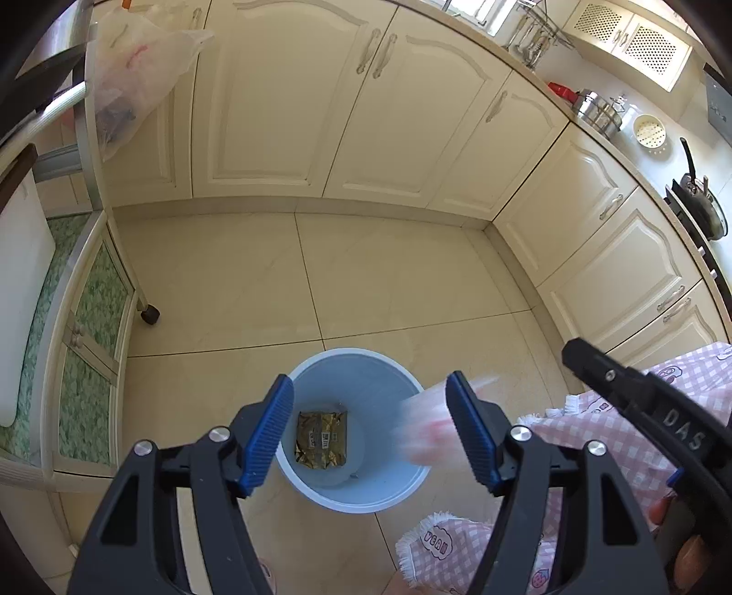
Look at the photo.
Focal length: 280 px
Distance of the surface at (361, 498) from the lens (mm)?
351 mm
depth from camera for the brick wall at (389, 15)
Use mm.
brick wall not visible
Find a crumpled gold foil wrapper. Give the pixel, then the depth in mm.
(321, 438), 519 mm
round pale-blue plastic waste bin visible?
yes
